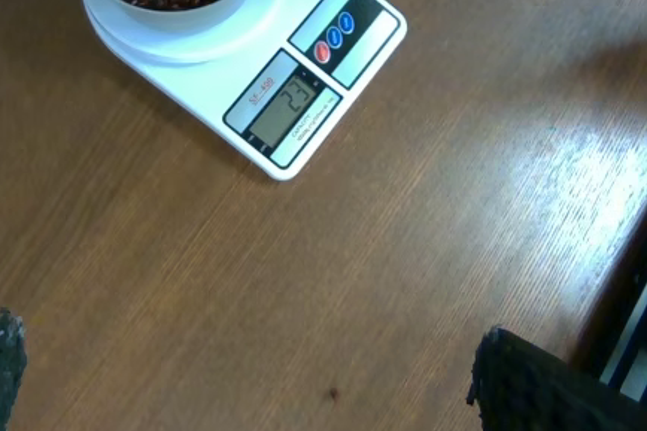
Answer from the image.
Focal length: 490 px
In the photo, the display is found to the right of the gripper.
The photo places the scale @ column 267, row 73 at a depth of 33 cm.
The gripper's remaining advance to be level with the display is 25 cm.
